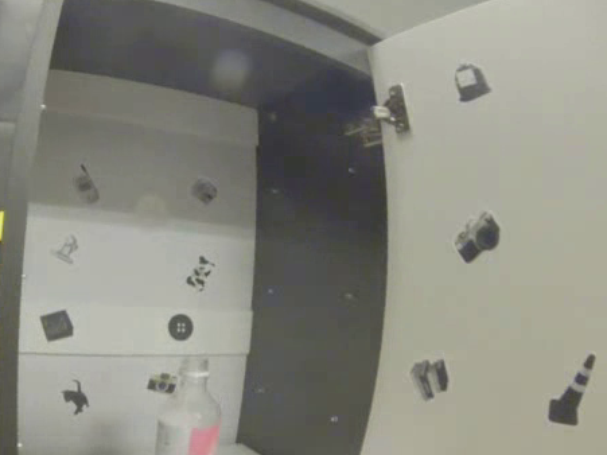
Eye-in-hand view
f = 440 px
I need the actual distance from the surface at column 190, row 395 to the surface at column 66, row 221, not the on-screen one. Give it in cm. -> Approximately 34.9 cm.
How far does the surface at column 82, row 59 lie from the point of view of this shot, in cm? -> I'd estimate 54.6 cm.
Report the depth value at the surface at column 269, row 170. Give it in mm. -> Somewhere near 754 mm.
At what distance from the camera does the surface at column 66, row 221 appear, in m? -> About 0.558 m from the camera.
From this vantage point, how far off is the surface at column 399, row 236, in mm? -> Close to 513 mm.
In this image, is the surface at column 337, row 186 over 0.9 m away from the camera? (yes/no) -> No
